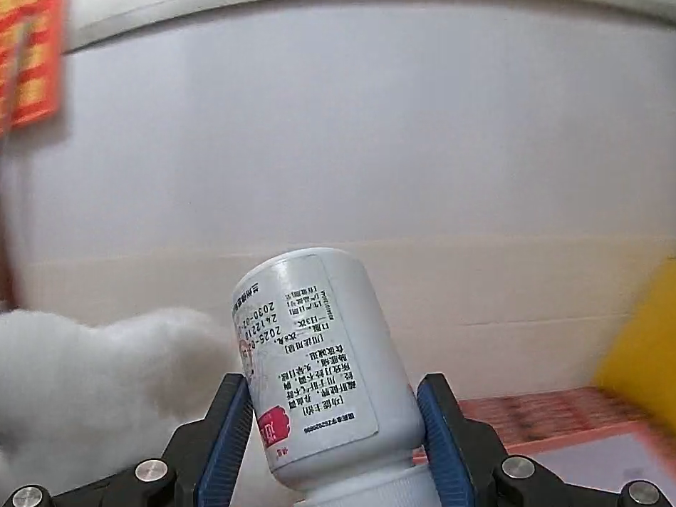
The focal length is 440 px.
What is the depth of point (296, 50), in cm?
83.1
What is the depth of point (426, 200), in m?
0.865
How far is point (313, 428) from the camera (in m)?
0.097
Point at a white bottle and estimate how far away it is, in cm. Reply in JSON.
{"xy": [335, 403], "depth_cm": 9.9}
